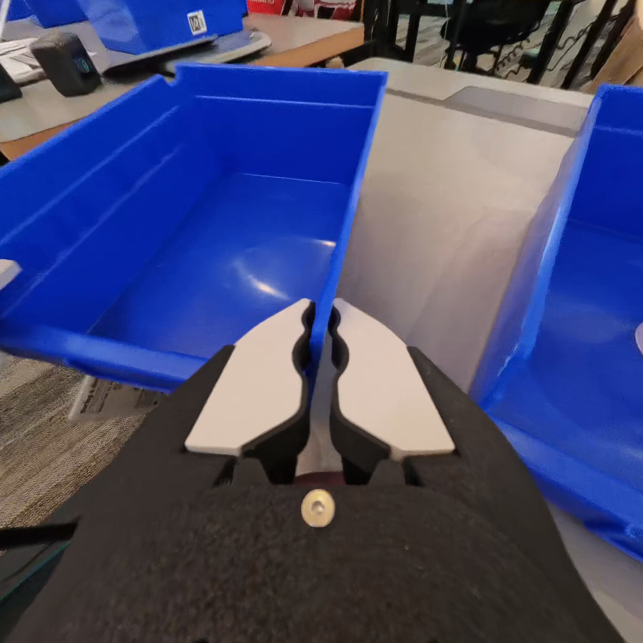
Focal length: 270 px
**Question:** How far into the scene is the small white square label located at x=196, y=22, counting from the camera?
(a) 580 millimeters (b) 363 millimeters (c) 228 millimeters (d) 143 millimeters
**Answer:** (a) 580 millimeters

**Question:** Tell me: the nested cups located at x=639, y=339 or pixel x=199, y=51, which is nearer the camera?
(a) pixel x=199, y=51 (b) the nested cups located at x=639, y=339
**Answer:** (b) the nested cups located at x=639, y=339

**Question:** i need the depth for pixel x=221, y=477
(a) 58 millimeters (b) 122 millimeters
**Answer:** (a) 58 millimeters

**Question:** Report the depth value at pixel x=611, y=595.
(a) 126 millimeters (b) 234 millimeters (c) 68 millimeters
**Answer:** (a) 126 millimeters

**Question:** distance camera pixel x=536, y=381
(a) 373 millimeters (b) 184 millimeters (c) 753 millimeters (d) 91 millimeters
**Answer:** (b) 184 millimeters

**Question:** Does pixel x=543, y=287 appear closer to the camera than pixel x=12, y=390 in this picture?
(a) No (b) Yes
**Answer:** (b) Yes

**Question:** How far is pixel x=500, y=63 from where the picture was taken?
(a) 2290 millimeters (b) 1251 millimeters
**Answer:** (a) 2290 millimeters

